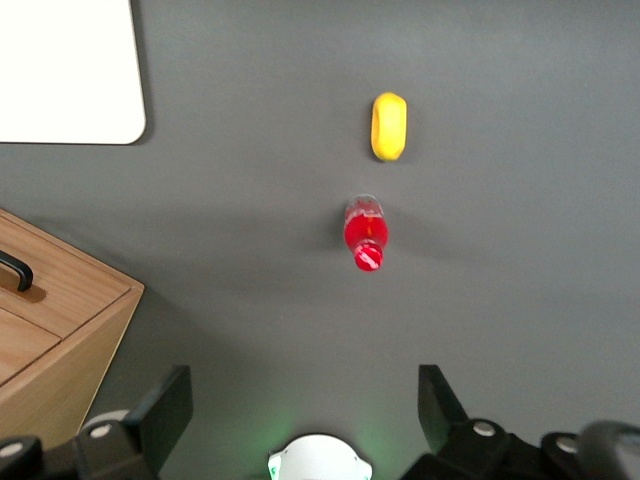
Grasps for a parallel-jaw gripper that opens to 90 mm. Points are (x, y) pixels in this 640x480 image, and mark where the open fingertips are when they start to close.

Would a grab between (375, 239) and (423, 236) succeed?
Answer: No

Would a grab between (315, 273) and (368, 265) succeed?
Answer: No

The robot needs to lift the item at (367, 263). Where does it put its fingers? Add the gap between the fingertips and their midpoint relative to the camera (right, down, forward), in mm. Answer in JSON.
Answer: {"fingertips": [[343, 252], [390, 244]], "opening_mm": 49, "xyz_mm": [44, 9, 405]}

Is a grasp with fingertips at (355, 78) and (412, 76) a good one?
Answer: No

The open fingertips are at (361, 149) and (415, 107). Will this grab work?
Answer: Yes

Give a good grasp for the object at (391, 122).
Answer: [[363, 128], [411, 127]]

